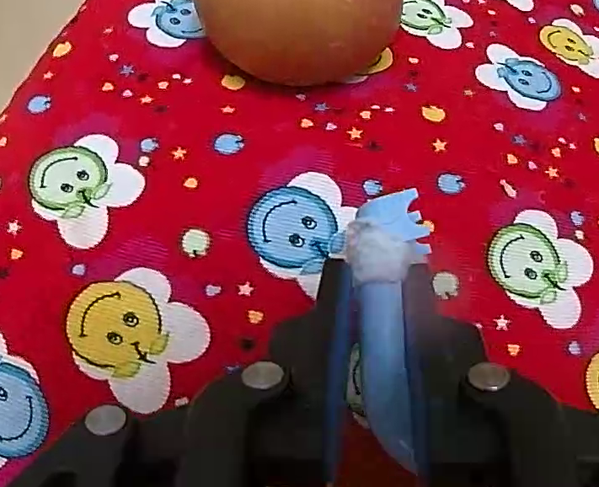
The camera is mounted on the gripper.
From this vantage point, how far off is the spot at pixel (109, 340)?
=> 5.2 inches
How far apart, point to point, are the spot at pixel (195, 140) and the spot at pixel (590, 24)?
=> 8.0 inches
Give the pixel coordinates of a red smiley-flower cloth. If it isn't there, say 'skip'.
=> (474, 126)
